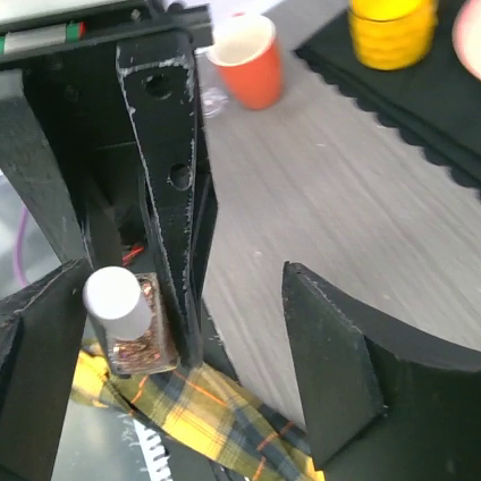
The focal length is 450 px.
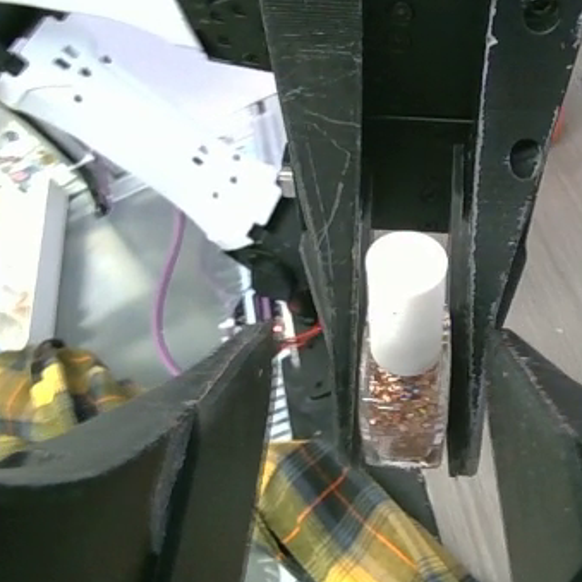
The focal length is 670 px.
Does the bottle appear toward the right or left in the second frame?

right

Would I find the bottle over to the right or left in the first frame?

left

